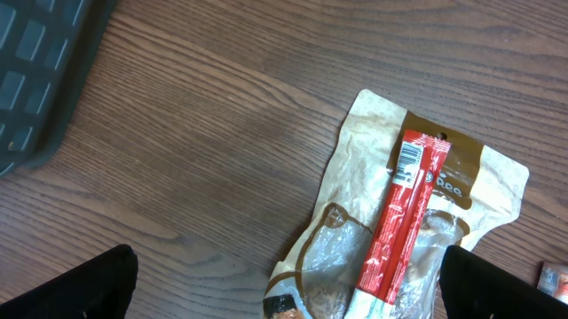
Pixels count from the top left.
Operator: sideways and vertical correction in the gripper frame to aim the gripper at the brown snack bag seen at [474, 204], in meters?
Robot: Right: 0.149m; down: 0.057m.
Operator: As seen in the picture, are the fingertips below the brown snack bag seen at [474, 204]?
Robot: Yes.
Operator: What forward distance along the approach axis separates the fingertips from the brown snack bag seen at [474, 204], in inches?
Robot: 4.6in.
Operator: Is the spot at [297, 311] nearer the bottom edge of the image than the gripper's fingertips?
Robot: Yes.
